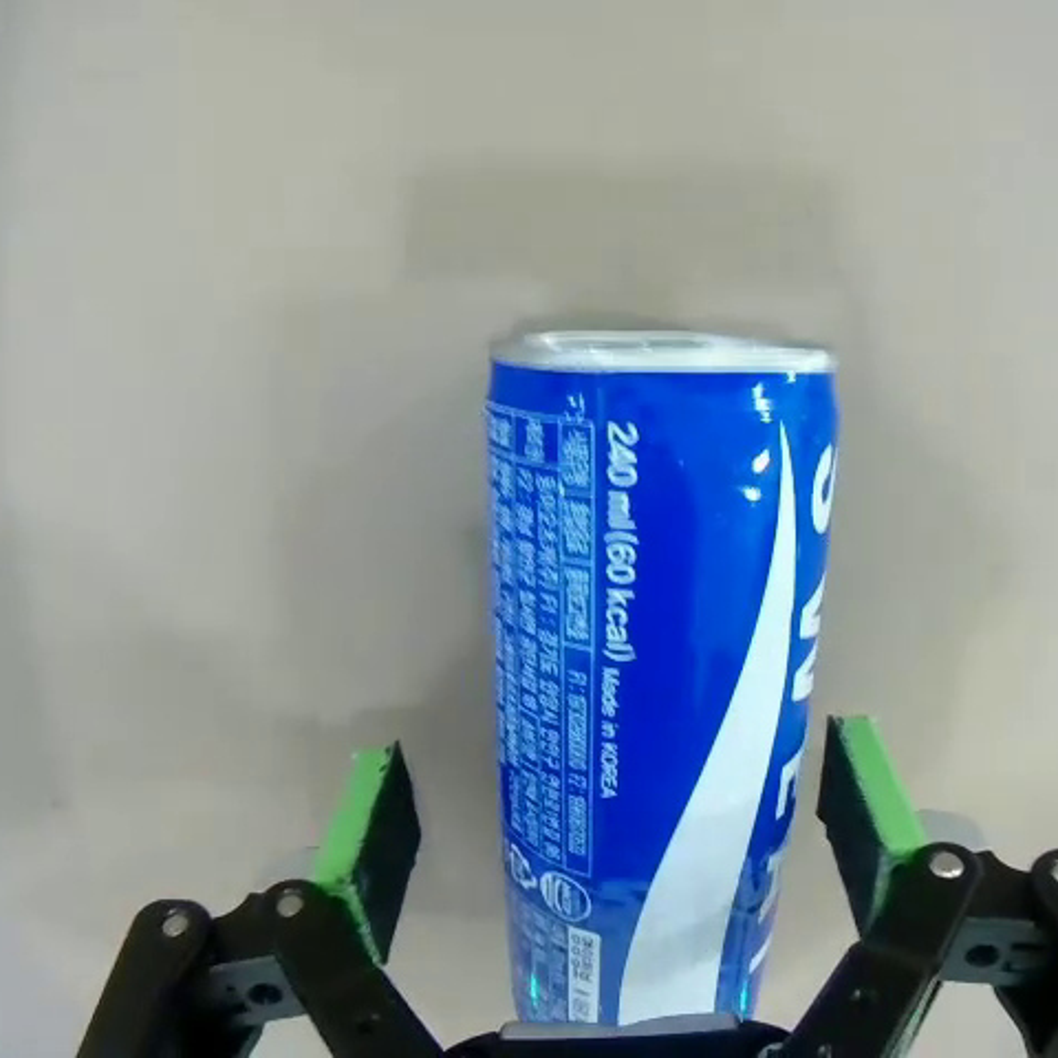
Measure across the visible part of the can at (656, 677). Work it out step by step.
Physical span ≈ 4.6 cm
Edge pixels: (494, 677), (812, 677)
Span in pixels = 812 - 494 = 318 px
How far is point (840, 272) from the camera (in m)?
0.14
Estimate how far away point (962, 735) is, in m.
0.17
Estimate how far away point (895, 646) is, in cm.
15.8
